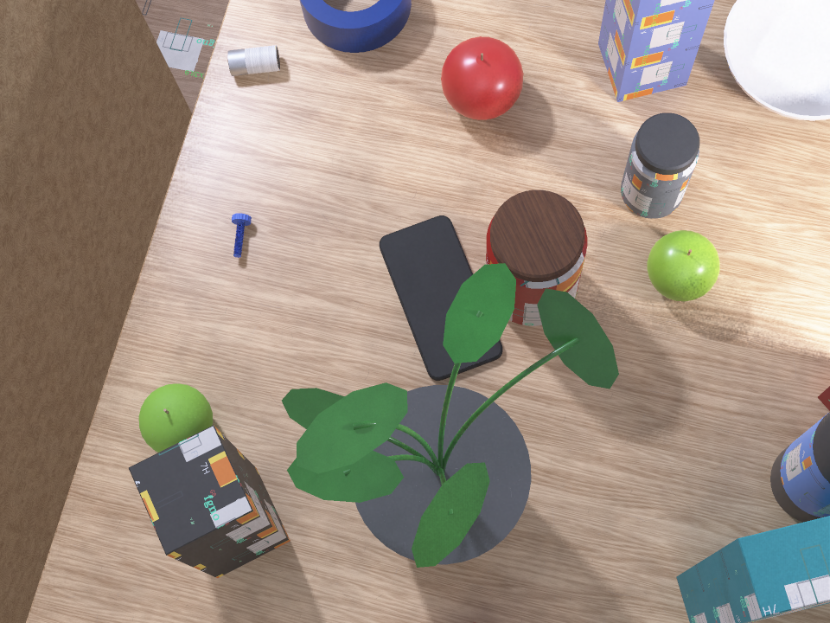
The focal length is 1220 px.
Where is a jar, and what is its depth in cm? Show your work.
Location: (538, 247)
Endpoints: (486, 257), (584, 257)
Size in pixels = 584 − 486 = 98 px
Real size ≈ 8.5 cm
Distance = focal length × real size / size in pixels = 1220 × 8.5 / 98 = 105.8 cm
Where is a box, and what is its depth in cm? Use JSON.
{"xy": [208, 504], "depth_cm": 93.6}
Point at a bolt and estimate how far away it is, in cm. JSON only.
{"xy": [239, 231], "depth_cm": 119.4}
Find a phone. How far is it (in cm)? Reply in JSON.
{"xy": [430, 287], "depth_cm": 117.2}
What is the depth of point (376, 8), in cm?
122.2
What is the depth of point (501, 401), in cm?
114.3
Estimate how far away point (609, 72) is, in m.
1.232
